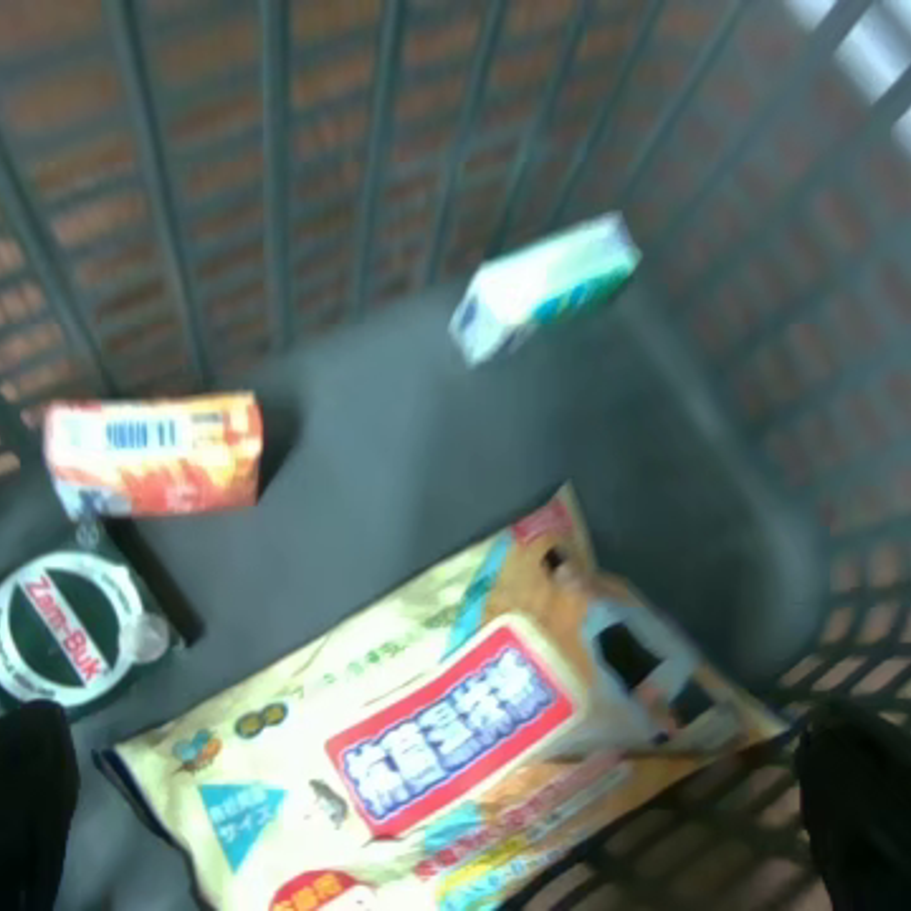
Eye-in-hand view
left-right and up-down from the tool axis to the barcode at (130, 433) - 0.106 m left; 0.048 m down
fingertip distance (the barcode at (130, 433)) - 0.226 m
